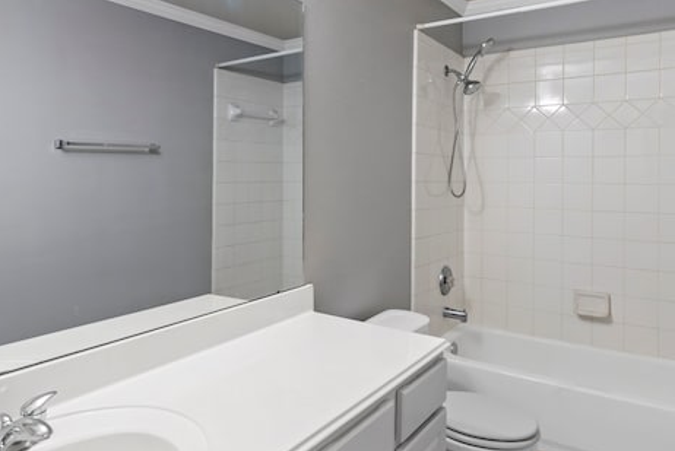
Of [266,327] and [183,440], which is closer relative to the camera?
[183,440]

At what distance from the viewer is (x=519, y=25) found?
118 inches

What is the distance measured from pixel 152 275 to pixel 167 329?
15cm

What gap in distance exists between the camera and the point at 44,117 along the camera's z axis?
3.38ft

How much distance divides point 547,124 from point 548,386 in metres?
1.44

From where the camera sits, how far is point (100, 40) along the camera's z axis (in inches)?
44.9

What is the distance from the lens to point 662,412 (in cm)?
220

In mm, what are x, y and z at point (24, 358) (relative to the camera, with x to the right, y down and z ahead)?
(-663, 281, 1012)

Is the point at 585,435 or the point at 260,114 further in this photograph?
the point at 585,435

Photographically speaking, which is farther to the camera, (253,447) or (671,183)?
(671,183)

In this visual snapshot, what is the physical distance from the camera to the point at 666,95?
8.82 ft

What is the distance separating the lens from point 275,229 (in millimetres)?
1749

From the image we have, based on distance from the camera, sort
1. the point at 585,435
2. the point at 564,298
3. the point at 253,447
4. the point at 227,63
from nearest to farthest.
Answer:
the point at 253,447
the point at 227,63
the point at 585,435
the point at 564,298

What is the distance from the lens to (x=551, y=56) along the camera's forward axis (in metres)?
2.93

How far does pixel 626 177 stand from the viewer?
110 inches

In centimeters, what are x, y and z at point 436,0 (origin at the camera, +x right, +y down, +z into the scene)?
(53, -122, 274)

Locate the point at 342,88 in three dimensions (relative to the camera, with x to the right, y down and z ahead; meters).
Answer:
(0.02, -0.56, 2.02)

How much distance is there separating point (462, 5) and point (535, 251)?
1512 mm

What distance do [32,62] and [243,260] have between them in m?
0.85

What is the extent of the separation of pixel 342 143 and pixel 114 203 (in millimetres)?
1050

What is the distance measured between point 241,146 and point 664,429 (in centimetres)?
205

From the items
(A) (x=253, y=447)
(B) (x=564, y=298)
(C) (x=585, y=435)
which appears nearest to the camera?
(A) (x=253, y=447)

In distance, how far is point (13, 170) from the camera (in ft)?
3.23
